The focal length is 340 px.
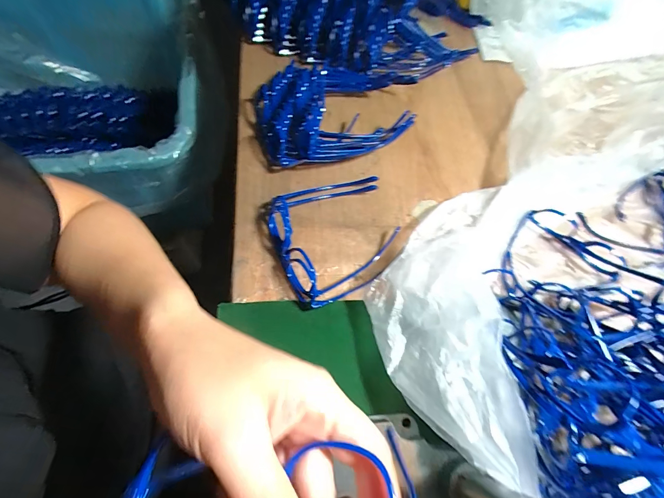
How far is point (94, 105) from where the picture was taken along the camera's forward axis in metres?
0.823

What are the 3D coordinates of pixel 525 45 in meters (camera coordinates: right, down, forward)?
(0.316, -0.332, 0.551)

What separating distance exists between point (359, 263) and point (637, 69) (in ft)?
1.756

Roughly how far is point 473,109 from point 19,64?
3.218ft

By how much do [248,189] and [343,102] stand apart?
7.53 inches

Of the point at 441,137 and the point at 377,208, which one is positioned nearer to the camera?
the point at 377,208

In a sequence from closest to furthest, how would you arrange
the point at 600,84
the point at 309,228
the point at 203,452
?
the point at 203,452
the point at 309,228
the point at 600,84

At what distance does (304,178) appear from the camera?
42.9 centimetres

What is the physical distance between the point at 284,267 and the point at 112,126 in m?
0.720

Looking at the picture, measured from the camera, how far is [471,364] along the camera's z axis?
29.0 centimetres

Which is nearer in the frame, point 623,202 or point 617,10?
point 623,202

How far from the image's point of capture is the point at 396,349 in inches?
12.48

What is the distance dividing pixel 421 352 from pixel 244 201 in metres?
0.257

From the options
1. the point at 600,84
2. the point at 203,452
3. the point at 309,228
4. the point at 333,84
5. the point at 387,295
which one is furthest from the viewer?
the point at 600,84

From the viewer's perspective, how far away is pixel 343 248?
394 millimetres

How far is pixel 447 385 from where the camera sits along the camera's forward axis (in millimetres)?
284

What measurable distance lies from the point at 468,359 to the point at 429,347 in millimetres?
34

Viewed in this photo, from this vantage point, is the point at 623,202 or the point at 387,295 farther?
the point at 623,202

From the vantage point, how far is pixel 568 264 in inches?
16.14

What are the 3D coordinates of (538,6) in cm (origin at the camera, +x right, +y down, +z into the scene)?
(31.0, -36.4, 50.7)

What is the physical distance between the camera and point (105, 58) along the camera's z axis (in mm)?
799

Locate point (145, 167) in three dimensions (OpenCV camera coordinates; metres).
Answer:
(-0.302, -0.132, 0.547)

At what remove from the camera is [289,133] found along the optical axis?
41.5 cm
